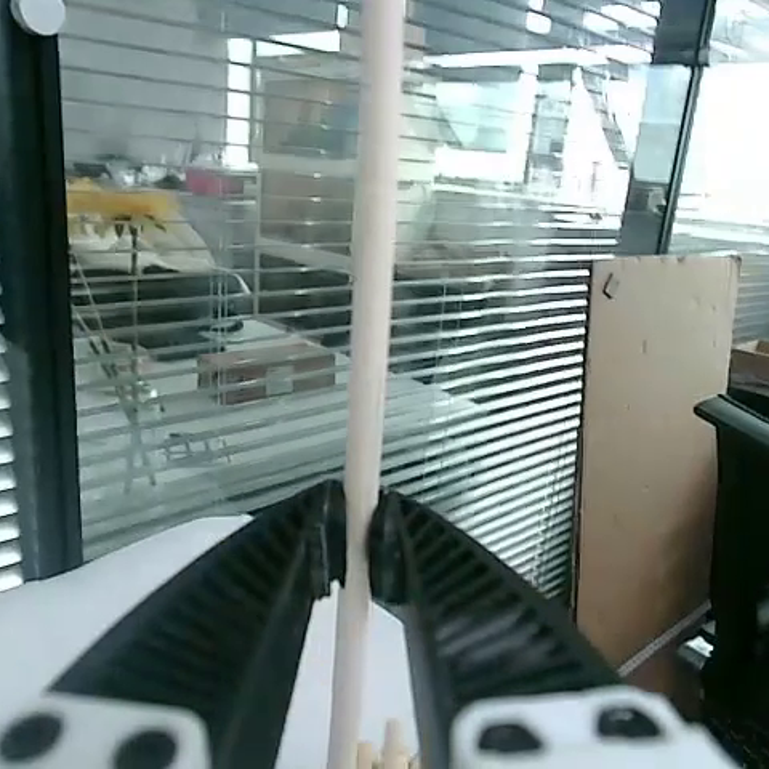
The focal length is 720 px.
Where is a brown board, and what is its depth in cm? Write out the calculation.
Position in the image: (662, 311)
Edges: (638, 651), (666, 258)
Span in the image = sqrt((666 - 638)^2 + (651 - 258)^2) = 394 px
Real span ≈ 66.7 cm
Distance from the camera = focal length * real span / span in the image = 720 * 66.7 / 394 = 121.9 cm
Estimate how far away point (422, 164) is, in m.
0.82
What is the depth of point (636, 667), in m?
1.22
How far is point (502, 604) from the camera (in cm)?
10.0
